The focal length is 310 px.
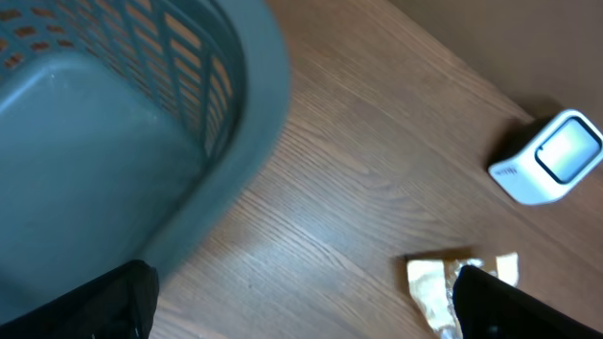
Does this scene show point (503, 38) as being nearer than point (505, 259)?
No

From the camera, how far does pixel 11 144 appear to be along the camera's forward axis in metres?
0.338

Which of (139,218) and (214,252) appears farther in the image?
(214,252)

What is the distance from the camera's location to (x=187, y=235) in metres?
0.131

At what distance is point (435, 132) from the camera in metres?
0.486

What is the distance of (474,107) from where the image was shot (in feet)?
1.668

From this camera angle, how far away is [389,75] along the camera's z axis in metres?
0.483

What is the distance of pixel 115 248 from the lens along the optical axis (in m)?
0.341

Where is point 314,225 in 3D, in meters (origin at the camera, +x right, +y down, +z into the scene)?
(0.018, 0.076, 0.424)

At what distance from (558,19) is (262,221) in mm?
472

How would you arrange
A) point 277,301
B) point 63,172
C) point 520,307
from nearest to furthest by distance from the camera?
point 520,307
point 63,172
point 277,301

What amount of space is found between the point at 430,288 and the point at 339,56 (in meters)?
0.351

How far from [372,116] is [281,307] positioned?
29.7cm

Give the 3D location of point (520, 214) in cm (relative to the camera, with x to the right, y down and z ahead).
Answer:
(35.4, 7.4, 49.7)

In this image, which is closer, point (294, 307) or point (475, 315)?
point (475, 315)

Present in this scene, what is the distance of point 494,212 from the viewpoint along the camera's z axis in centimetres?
48.7

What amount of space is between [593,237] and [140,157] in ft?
2.345

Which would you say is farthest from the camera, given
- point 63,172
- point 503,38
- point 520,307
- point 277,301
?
point 503,38

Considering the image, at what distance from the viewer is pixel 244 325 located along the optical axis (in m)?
0.386

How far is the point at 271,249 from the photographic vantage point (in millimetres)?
407

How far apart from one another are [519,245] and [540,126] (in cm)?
18.8

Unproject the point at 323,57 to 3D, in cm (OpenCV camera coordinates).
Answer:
(3.3, -16.6, 46.3)

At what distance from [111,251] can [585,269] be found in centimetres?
70.4
